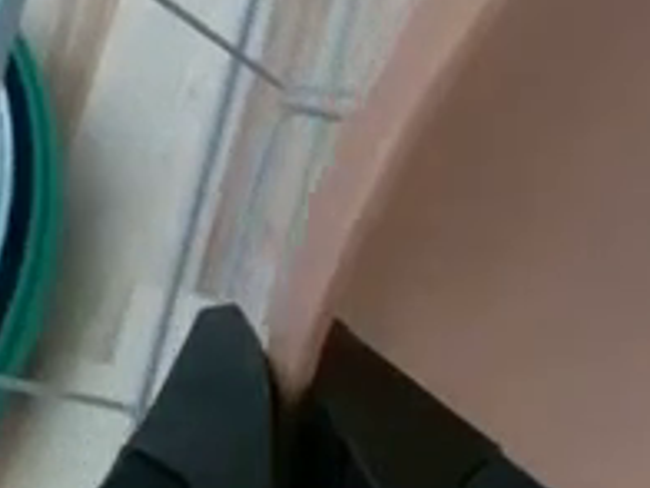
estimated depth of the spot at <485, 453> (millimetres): 77
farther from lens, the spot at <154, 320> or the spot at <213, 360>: spot at <154, 320>
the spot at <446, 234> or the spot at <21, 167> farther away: spot at <21, 167>
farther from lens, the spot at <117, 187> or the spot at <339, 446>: spot at <117, 187>
